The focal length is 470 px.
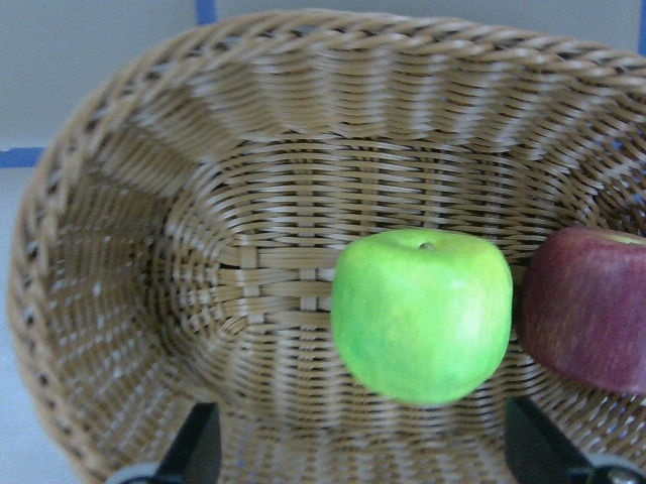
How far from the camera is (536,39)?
18.9 cm

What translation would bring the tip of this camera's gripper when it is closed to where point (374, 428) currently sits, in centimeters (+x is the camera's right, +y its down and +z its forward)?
(1.6, 4.7, 10.4)

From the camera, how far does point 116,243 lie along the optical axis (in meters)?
0.22

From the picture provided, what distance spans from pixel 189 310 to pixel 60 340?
0.06 meters

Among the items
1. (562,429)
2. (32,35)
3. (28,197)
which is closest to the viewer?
(28,197)

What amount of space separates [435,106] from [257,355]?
15.6 cm

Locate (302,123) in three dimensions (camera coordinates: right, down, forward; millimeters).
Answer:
(-11, -58, 231)

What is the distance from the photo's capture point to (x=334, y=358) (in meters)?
0.26

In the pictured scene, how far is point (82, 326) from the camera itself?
207mm

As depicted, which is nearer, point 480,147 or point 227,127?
point 227,127

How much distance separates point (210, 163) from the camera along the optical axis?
0.774 feet

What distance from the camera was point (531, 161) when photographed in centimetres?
25.3

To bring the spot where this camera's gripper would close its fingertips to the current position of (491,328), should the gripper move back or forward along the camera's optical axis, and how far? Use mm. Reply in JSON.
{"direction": "forward", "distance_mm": 28}

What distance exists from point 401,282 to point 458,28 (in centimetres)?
10.3

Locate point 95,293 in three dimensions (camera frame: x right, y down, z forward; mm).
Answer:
(-105, 24, 213)

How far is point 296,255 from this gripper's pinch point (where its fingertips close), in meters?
0.10

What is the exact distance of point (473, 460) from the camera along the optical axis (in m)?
0.27

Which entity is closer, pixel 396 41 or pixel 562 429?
pixel 396 41

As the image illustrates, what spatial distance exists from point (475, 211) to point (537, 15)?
108 millimetres

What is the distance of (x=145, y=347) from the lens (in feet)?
0.80

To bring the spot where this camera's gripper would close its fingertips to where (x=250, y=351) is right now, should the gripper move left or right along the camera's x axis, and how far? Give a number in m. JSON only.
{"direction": "left", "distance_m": 0.052}

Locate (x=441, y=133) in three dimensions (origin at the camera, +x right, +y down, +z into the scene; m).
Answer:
(0.060, -0.056, 0.240)

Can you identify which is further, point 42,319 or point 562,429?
point 562,429

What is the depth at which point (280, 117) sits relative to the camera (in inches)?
8.82

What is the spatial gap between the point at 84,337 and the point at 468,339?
164 millimetres

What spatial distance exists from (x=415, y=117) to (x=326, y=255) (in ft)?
0.27

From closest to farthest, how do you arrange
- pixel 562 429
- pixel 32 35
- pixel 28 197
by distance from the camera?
pixel 28 197 → pixel 32 35 → pixel 562 429
